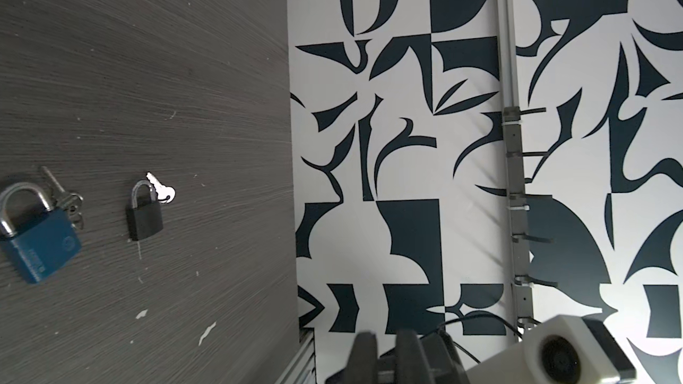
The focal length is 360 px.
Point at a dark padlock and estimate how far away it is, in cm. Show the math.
Pixel: (144, 214)
Edges: (138, 181), (148, 237)
Size in pixels = √((148 − 138)² + (237 − 181)²) = 57 px
True size ≈ 5.1 cm
Depth = focal length × true size / size in pixels = 360 × 5.1 / 57 = 32.2 cm
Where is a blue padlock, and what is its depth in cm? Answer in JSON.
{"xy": [38, 247], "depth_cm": 24.4}
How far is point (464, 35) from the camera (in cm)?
74.3
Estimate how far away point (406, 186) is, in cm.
75.4
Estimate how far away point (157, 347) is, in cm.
35.8
